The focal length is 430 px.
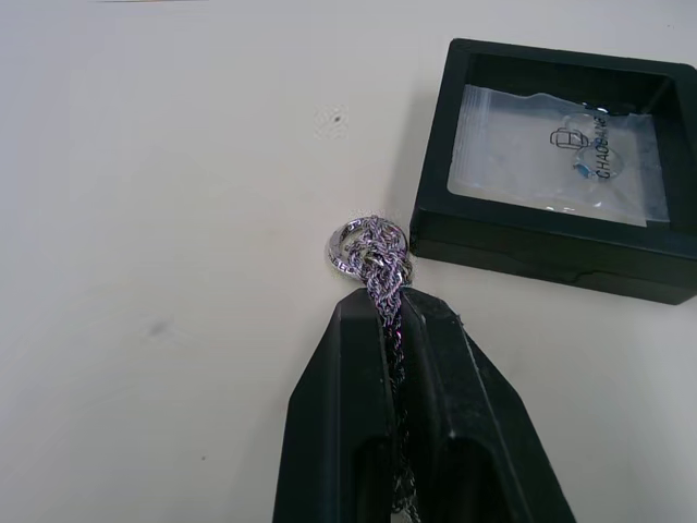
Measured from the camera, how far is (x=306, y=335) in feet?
0.33

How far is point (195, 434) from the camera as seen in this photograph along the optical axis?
0.09m

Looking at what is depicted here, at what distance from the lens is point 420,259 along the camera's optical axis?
0.11 metres

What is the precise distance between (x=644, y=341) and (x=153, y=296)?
11.8cm

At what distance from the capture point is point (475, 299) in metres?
0.10

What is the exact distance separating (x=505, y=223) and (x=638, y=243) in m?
0.03

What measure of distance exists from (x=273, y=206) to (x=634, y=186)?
3.72 inches

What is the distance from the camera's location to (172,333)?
4.02 inches

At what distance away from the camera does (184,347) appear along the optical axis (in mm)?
100

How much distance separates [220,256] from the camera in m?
0.11

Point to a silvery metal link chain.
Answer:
(373,252)

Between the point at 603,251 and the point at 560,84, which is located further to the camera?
the point at 560,84

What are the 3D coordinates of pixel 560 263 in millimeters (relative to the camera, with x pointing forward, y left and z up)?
(98, -49, -1)

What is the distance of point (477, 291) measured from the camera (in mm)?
104

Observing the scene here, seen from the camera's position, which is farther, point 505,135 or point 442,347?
point 505,135

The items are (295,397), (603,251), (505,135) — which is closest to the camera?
(295,397)

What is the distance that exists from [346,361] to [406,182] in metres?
0.07

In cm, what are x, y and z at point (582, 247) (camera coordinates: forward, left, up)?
(9.2, -5.1, 0.3)
